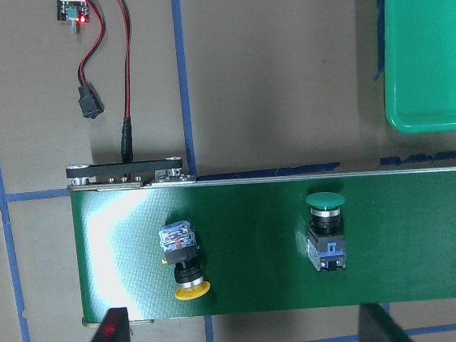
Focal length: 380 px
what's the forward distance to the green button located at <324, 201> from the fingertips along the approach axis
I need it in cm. 23.6cm
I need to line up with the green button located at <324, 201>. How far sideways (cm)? right: 10.3cm
